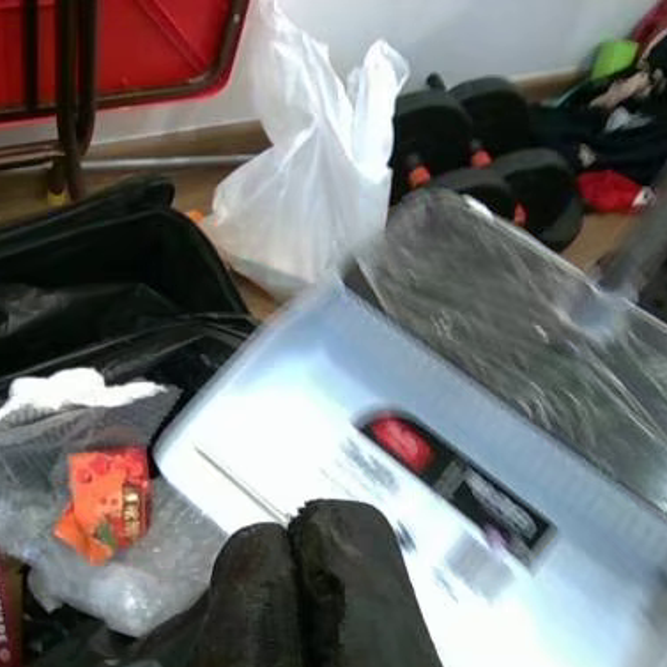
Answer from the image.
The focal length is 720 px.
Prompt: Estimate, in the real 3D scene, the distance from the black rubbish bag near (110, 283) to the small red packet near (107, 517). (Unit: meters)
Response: The distance is about 0.209m.

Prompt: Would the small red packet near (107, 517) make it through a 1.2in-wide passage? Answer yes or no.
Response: No.

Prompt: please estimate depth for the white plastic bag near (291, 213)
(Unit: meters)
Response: The white plastic bag near (291, 213) sits about 0.925m away.

